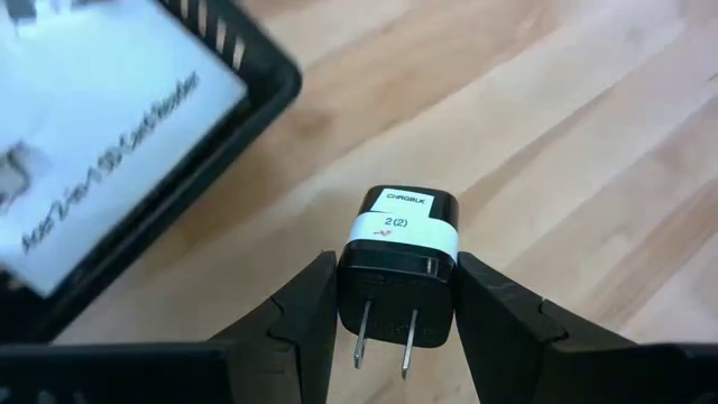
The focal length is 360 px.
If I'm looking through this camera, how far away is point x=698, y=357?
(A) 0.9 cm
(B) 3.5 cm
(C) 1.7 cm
(B) 3.5 cm
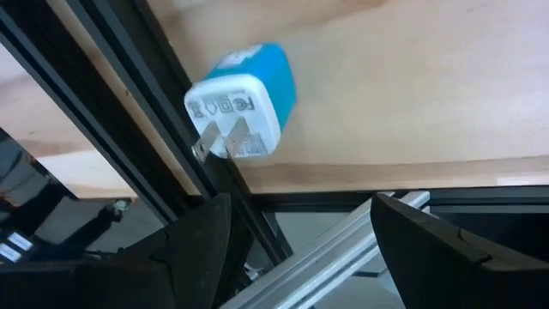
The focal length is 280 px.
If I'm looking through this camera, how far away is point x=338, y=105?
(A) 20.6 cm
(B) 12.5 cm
(A) 20.6 cm
